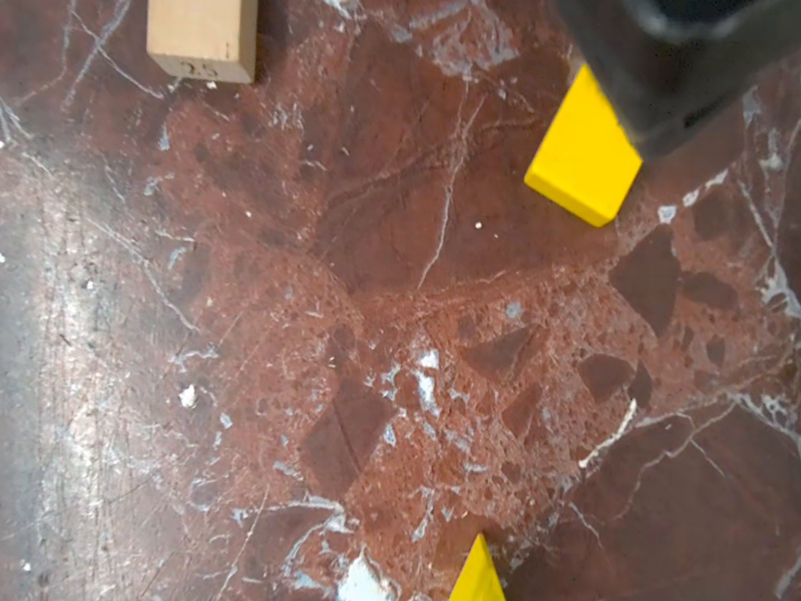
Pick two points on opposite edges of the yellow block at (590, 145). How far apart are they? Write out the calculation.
Real span ≈ 2.9 cm
Edge pixels: (551, 125), (638, 170)
Apparent span = sqrt((638 - 551)^2 + (170 - 125)^2) = 98 px
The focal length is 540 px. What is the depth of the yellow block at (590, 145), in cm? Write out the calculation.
Distance = focal length * real span / apparent span = 540 * 2.9 / 98 = 16.0 cm
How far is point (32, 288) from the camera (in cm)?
15.7
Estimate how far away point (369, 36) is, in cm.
16.6
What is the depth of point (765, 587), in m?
0.182
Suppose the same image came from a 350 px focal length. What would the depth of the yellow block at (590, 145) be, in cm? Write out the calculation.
Distance = focal length * real span / apparent span = 350 * 2.9 / 98 = 10.4 cm
